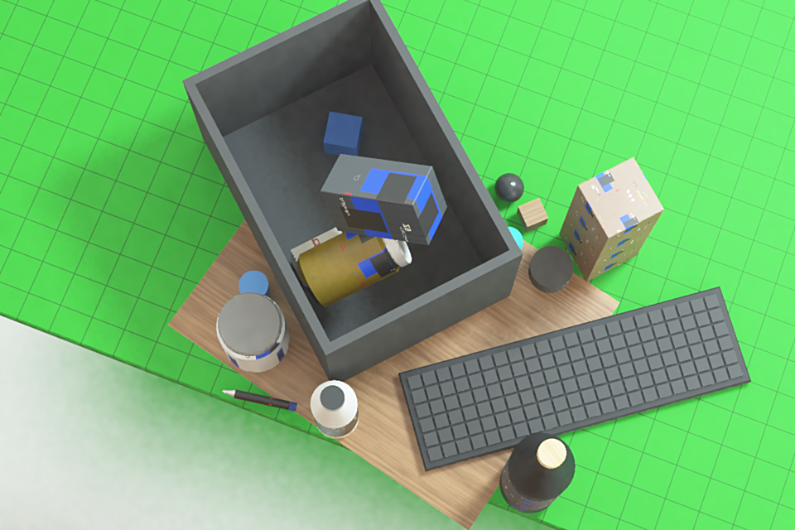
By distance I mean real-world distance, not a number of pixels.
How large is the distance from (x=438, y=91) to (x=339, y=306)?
326 millimetres

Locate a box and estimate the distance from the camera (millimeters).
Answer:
[384, 199], 1850 millimeters

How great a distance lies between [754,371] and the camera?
2.075 m

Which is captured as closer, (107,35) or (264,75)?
(264,75)

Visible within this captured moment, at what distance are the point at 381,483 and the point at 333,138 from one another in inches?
31.47

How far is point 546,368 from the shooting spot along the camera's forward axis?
206.1 cm

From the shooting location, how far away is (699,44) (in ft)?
7.167

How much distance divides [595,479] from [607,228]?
349mm

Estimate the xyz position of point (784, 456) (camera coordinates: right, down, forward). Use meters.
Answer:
(0.494, 0.244, 2.049)

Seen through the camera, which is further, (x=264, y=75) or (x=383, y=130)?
(x=383, y=130)

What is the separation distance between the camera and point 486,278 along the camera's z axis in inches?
75.25

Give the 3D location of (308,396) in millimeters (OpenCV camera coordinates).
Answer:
(-114, 169, 2065)

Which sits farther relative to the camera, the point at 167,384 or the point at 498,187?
the point at 167,384

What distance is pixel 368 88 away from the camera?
7.099 feet

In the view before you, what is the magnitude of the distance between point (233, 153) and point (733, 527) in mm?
809

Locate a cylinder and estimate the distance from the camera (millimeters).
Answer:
(254,283), 2068 millimeters

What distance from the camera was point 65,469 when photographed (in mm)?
2699

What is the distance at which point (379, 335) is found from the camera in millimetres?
1908

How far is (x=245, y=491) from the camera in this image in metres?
2.691
